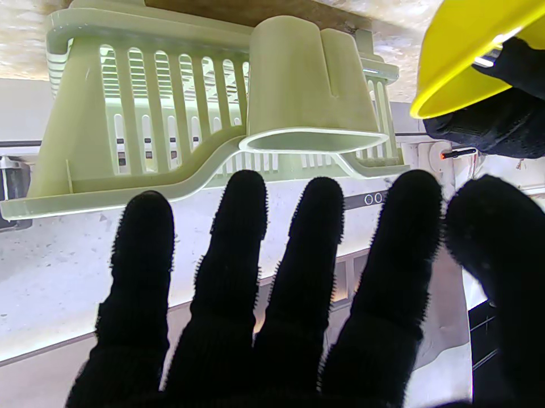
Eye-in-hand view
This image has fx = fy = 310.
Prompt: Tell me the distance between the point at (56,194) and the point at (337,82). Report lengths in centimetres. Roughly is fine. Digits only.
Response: 23

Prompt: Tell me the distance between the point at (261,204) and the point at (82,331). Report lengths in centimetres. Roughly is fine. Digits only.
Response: 57

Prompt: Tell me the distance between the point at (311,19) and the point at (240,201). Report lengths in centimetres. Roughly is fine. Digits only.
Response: 35

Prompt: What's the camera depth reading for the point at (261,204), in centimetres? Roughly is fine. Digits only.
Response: 10

